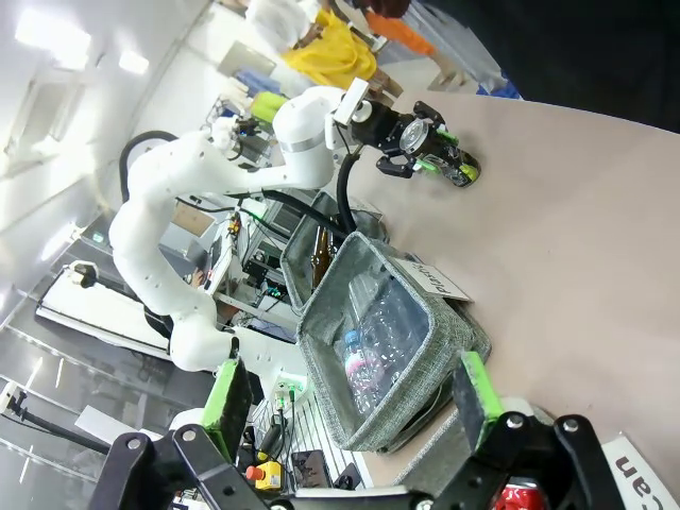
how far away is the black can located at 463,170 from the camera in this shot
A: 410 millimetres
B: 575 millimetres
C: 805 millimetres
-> B: 575 millimetres
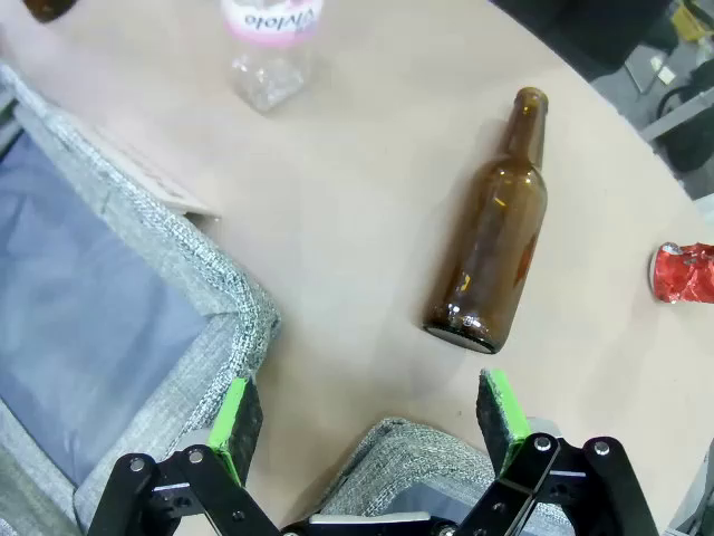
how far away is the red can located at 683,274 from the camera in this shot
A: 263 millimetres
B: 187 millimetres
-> A: 263 millimetres
